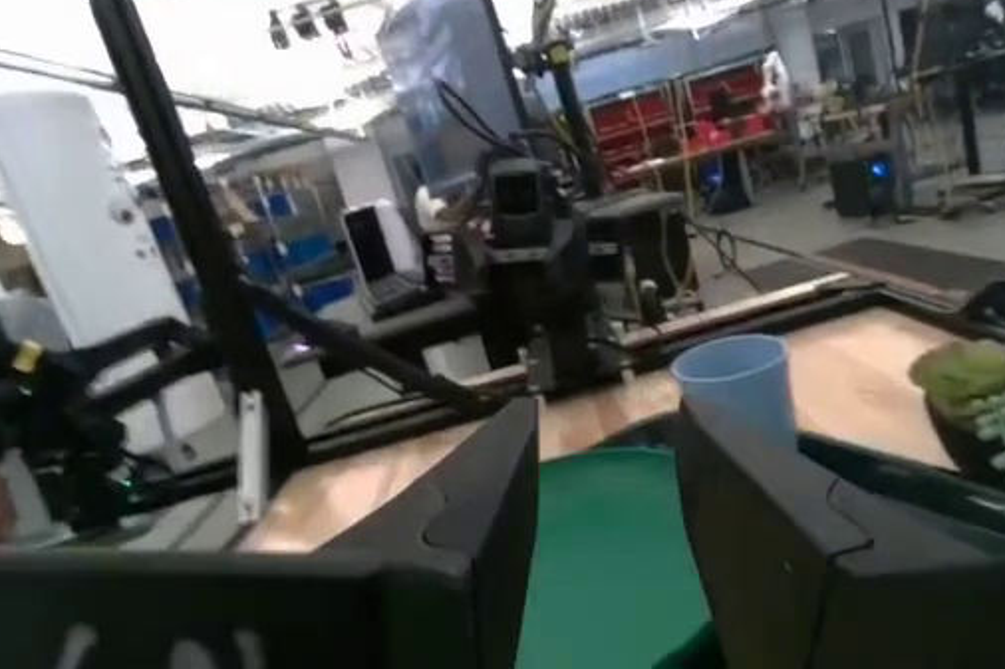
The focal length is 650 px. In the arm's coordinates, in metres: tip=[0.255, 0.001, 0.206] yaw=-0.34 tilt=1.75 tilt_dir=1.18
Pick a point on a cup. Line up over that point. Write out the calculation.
Cup: pixel (733, 386)
Where the gripper would land: below the image
Gap right in the image ≈ 0.084 m
Gap up in the image ≈ 0.288 m
Image right, in the arm's axes = (cos(yaw), sin(yaw)) = (cos(-0.34), sin(-0.34)) = (0.943, -0.333)
Image up, in the arm's axes = (-sin(yaw), cos(yaw)) = (0.333, 0.943)
Move = gap right × image right + gap up × image up = 0.084 × (0.943, -0.333) + 0.288 × (0.333, 0.943) = (0.175, 0.244) m
Target = tip + move = (0.255, 0.001) + (0.175, 0.244) = (0.430, 0.245) m
Length of the move = √(0.175² + 0.244²) = 0.300 m
Already lined up (within 0.02 m)? 0.300 ≥ 0.02, so no
